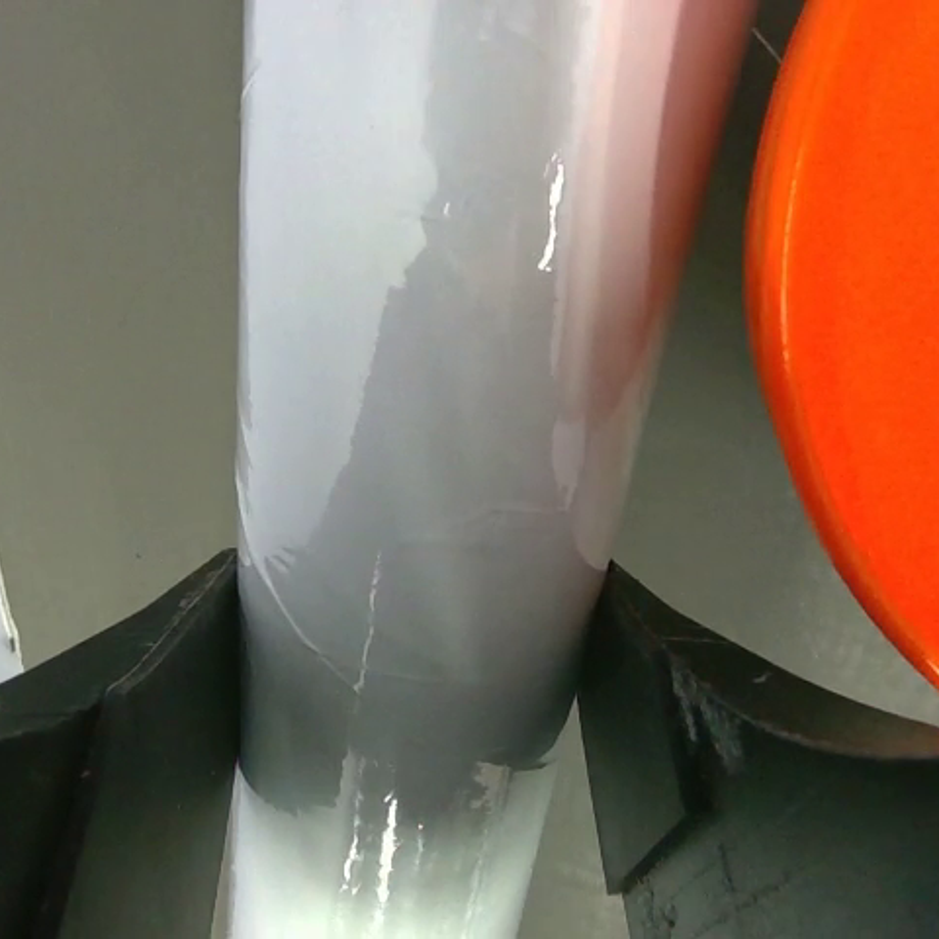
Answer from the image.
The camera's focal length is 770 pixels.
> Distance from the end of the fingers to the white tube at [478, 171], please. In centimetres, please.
8.6 cm
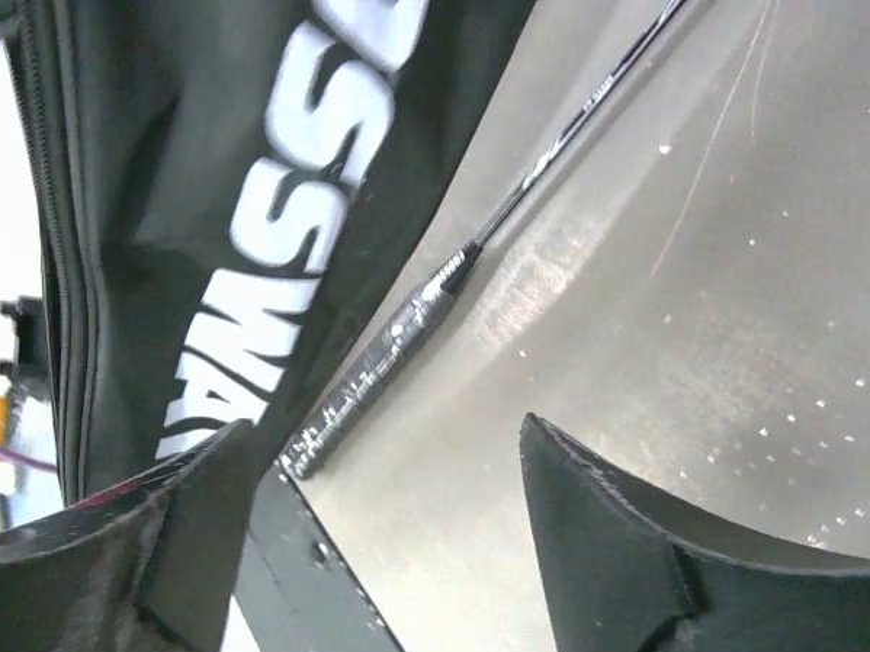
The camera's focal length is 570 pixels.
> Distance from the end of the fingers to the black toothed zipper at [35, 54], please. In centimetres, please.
14.0 cm
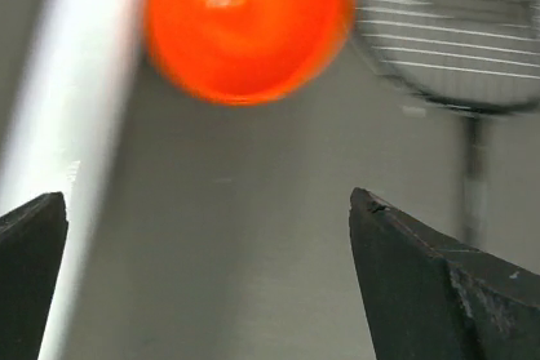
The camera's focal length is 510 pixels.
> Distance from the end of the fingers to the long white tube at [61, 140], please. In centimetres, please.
18.5 cm
